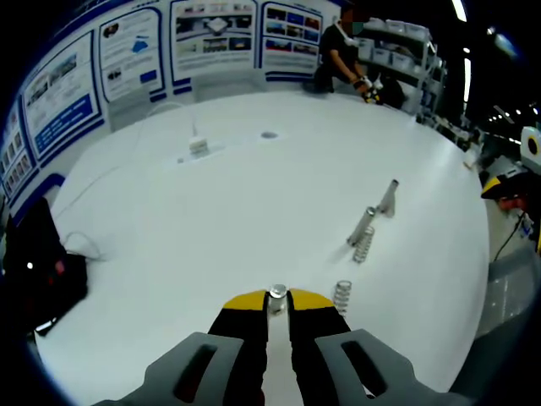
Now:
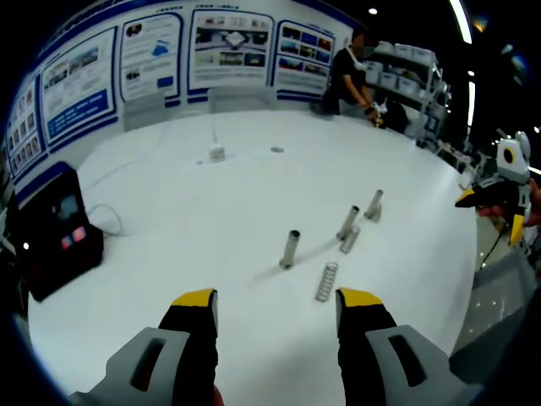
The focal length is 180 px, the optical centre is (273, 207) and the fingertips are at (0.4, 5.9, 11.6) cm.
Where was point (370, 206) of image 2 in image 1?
[384, 199]
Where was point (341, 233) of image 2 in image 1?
[352, 237]
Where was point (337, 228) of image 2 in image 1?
[348, 233]
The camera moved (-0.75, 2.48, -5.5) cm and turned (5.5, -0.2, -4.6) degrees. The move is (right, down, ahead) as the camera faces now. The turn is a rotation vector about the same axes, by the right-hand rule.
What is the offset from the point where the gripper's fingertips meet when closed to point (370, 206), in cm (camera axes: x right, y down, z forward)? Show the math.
In image 1: (384, 199)
Lens distortion: large, but it has little effect on this depth
Without the rotation = (384, 199) rotated by (-5.5, 0.2, 4.6) degrees = (385, 225)
Parallax in y = 225 - 206 = 19 px
Pixels from centre = 225 - 207 = 18 px
Depth = (focal length * move down - pixels from centre * move ahead) / parallax = (180 * 2.48 - 18 * (-5.5)) / 19 = (446.4 - (-99)) / 19 = 545.4 / 19 = 28.7 cm
Right of the camera ~ 17.3 cm
Down from the camera ~ -0.1 cm
Offset = (right, down, depth) - fingertips = (17.3, -0.1, 28.7) - (0.4, 5.9, 11.6) = (16.9, -6.0, 17.1) cm
Between the fingers? no
